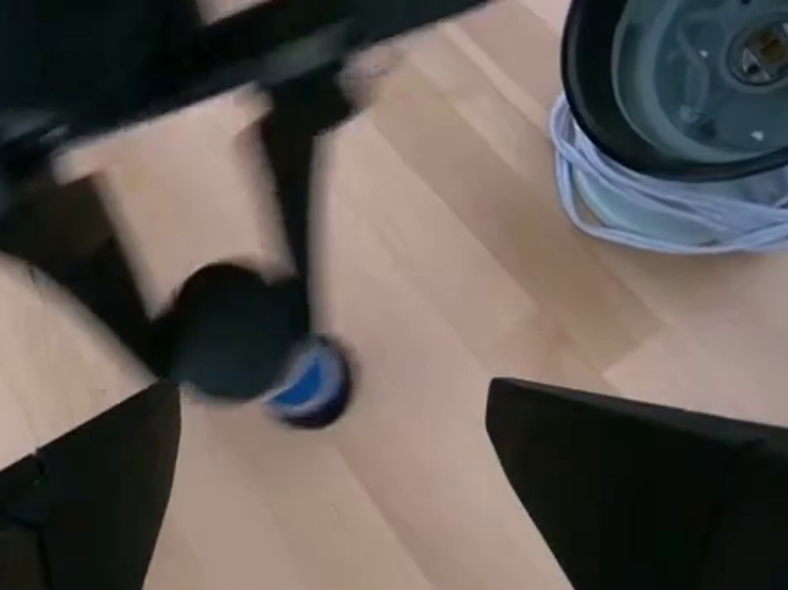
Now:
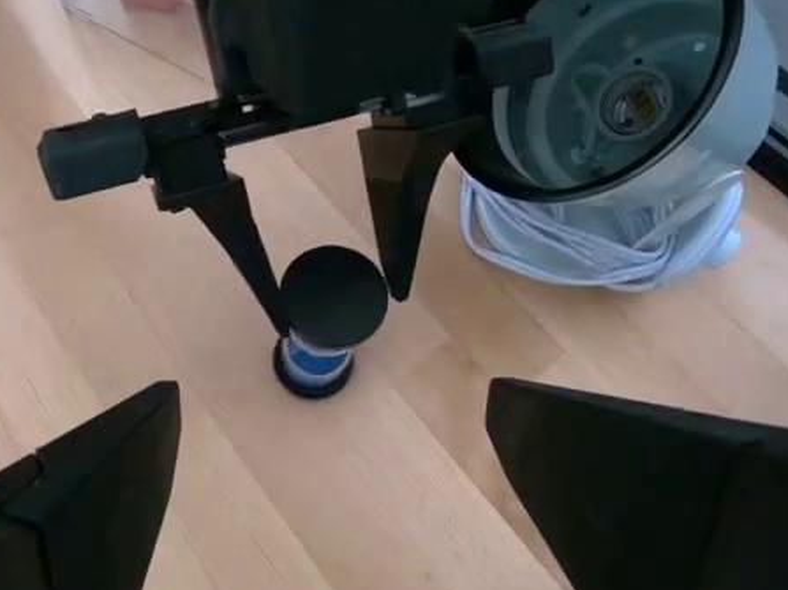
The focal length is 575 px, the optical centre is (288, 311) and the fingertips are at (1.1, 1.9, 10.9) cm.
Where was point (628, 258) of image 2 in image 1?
[769, 217]
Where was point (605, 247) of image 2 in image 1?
[740, 209]
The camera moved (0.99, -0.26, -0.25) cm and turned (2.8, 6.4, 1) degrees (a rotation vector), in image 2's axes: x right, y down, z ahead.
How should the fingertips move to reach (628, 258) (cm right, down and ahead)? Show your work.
Match in image 1: (769, 217)
Lens distortion: too large to triangulate
Estimated depth ≈ 30.7 cm
Right of the camera ≈ 18.3 cm
Down from the camera ≈ -2.9 cm
From the fingertips = (right, down, depth) − fingertips = (18.3, -2.9, 30.7) − (1.1, 1.9, 10.9) = (17.2, -4.8, 19.8) cm
Is that point where the fingertips would close? no
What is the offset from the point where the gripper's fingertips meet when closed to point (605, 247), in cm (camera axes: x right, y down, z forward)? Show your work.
Match in image 1: (740, 209)
Lens distortion: too large to triangulate
Estimated depth ≈ 31.0 cm
Right of the camera = (x − centre x) × depth ÷ focal length = (605 − 288) × 31.0 ÷ 575 = 17.1 cm
Down from the camera = (y − centre y) × depth ÷ focal length = (247 − 311) × 31.0 ÷ 575 = -3.5 cm
From the fingertips = (right, down, depth) − fingertips = (17.1, -3.5, 31.0) − (1.1, 1.9, 10.9) = (16.0, -5.4, 20.1) cm
Is that point where the fingertips would close? no
